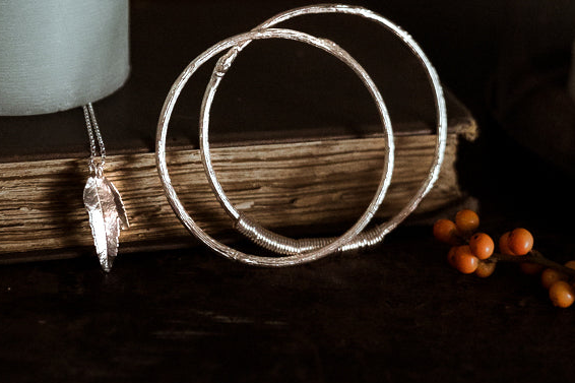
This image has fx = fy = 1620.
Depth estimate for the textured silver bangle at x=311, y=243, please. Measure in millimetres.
It's 457 millimetres away.
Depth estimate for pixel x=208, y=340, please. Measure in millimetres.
It's 423 millimetres away.
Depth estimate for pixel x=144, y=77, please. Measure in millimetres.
It's 502 millimetres away.
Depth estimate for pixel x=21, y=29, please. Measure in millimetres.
It's 464 millimetres away.
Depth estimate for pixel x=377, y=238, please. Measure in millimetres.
It's 461 millimetres away.
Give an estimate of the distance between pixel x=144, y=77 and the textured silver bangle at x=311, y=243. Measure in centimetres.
Around 8.1 centimetres, point to point.
